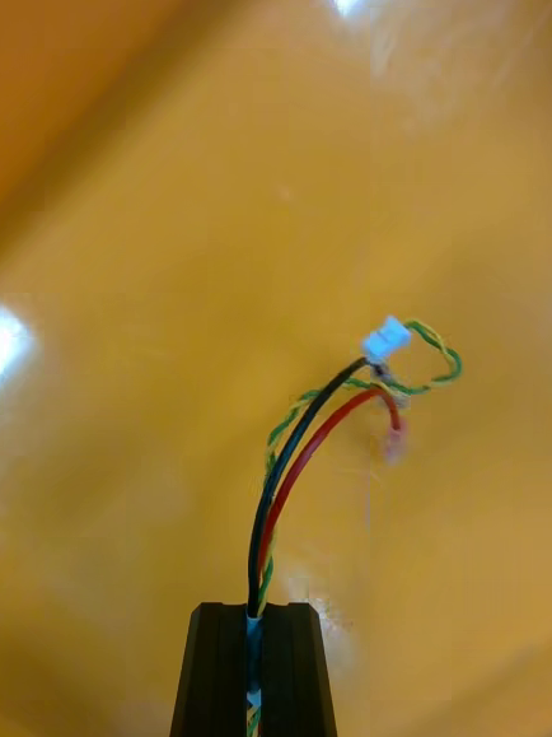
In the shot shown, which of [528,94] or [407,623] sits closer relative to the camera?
[528,94]

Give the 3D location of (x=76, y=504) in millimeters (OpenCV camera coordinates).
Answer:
(-65, 44, 160)

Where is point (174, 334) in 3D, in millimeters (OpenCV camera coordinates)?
(-29, -10, 145)

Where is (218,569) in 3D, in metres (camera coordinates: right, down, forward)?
(-0.020, 0.069, 0.170)

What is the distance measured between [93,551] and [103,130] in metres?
0.13

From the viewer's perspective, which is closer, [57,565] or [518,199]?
[518,199]

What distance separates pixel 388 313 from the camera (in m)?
0.15

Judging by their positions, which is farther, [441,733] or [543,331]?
[441,733]

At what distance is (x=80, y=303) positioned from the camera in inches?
5.57

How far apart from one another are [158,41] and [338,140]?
5.1cm

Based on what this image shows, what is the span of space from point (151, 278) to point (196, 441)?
2.02 inches

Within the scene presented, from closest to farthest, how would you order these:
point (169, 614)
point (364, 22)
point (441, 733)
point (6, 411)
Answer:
point (364, 22)
point (6, 411)
point (169, 614)
point (441, 733)

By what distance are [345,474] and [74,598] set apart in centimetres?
10.4

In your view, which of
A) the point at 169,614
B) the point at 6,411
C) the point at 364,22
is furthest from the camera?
the point at 169,614

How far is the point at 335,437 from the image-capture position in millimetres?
157

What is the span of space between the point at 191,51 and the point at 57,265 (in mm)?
66

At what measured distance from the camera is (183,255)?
0.456 ft

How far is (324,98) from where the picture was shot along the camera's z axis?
0.426 ft

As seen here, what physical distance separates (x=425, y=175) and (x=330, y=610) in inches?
5.70

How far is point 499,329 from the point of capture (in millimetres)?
150

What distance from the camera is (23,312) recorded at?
141 millimetres

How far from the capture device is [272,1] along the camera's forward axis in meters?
0.12

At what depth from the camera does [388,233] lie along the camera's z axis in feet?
0.46
